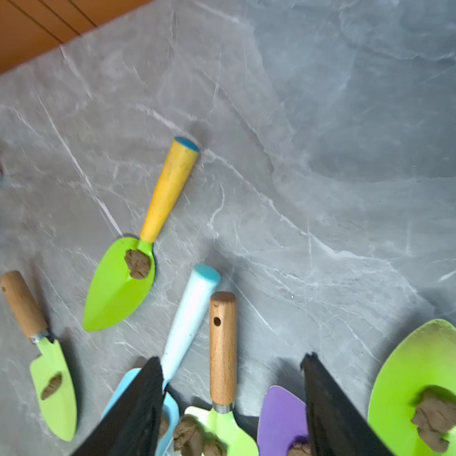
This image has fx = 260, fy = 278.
Query: If the yellow handle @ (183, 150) and the purple trowel were packed into a tray keeping their left-to-right order from the photo, which end would the purple trowel go in, right or left?
Result: Right.
Query: To bring the yellow handle and the gripper together by moving only the yellow handle, which way should it go in the camera view: left or right?
Result: Right.
